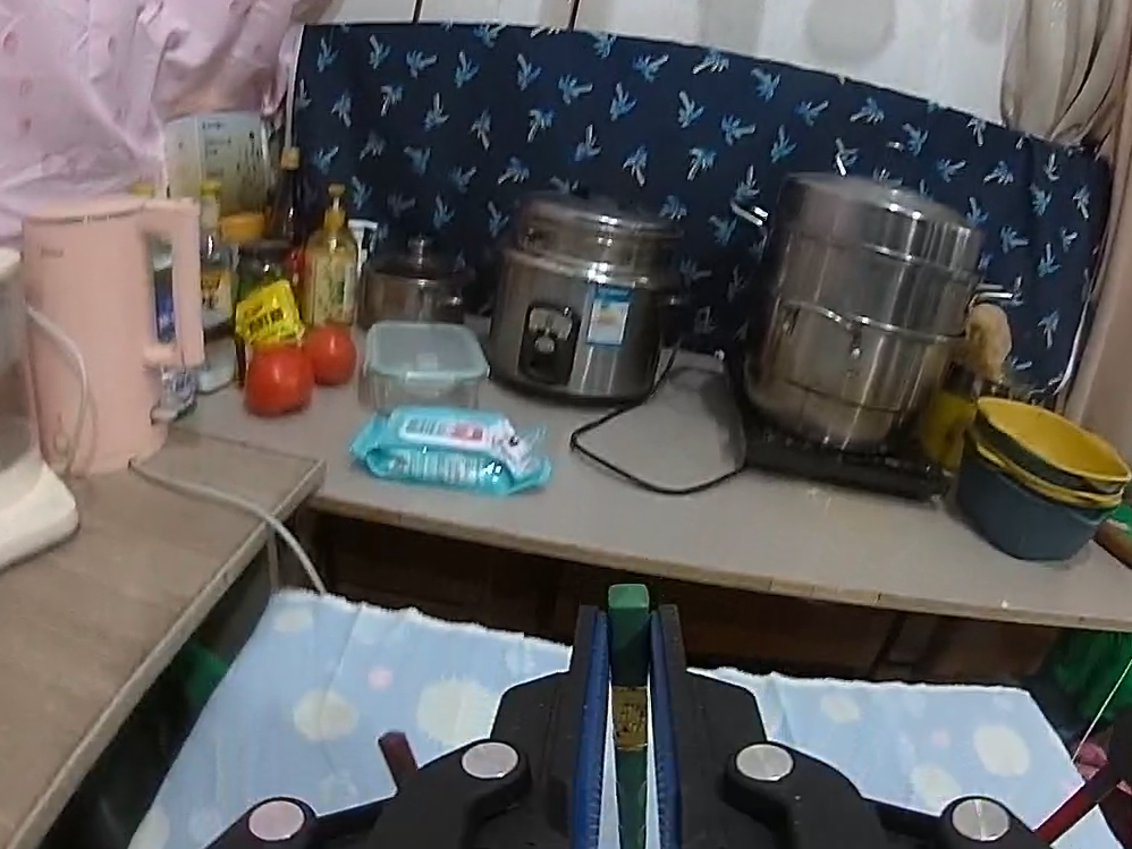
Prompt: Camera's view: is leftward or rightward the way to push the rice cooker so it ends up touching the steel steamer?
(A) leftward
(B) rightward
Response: (B) rightward

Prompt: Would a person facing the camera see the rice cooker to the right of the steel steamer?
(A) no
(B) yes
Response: (B) yes

